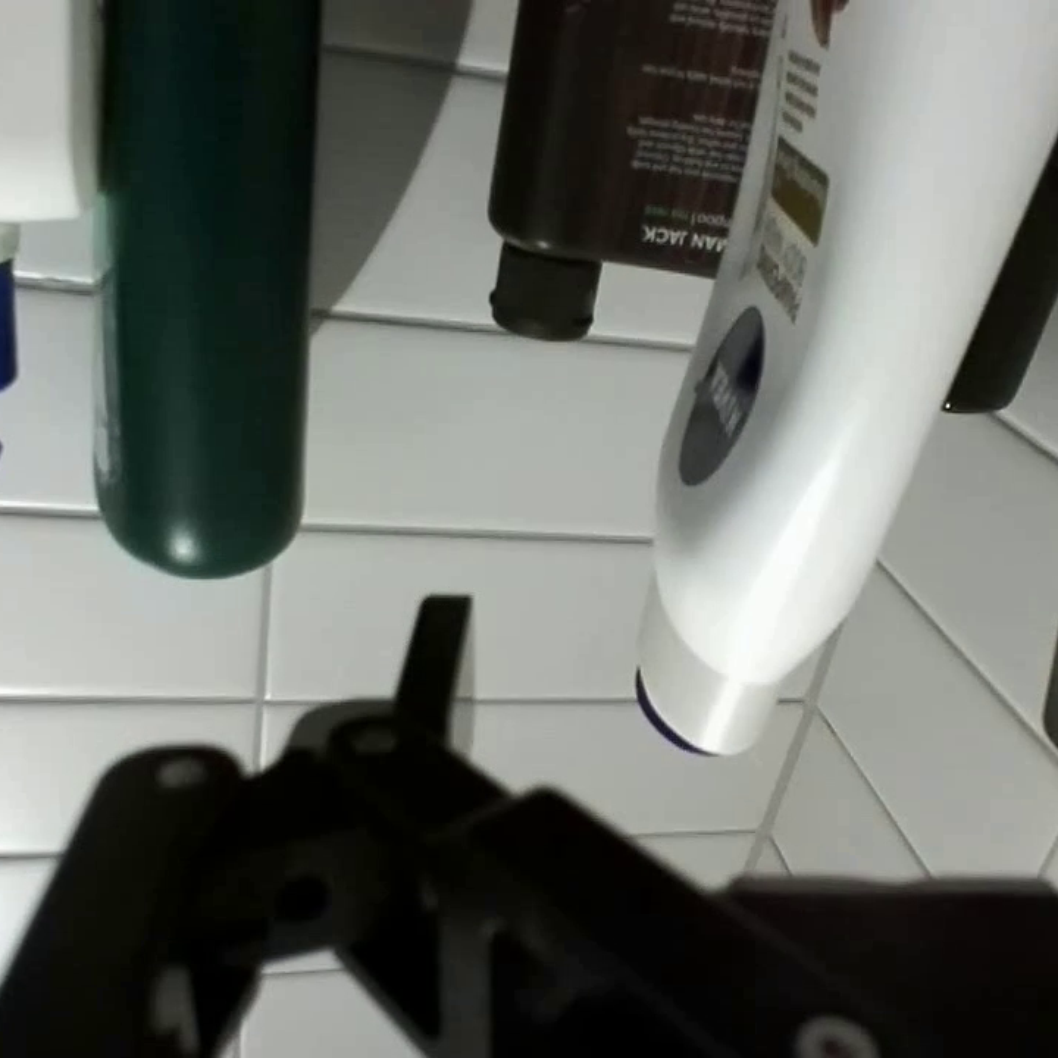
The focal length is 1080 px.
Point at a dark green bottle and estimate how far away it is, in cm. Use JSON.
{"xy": [210, 60], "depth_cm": 20.7}
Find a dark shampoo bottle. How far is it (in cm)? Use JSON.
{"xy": [635, 71], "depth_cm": 23.6}
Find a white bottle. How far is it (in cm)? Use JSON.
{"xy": [916, 85], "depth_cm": 16.2}
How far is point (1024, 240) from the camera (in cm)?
28.1
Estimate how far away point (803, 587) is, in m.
0.20
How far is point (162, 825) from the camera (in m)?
0.10
